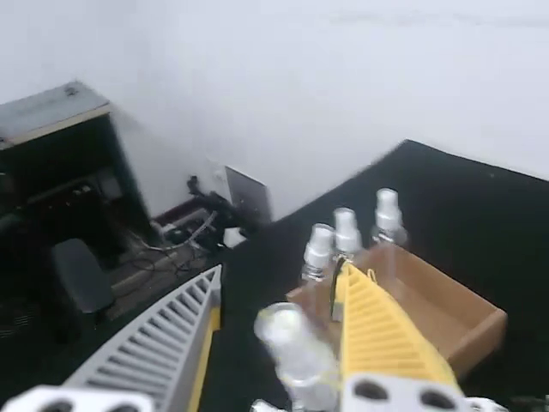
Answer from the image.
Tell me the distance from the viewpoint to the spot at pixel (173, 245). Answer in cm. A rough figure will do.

Its depth is about 146 cm.

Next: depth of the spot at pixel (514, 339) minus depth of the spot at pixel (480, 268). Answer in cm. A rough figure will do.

Depth difference is -9 cm.

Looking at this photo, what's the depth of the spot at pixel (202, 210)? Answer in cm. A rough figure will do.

About 153 cm.

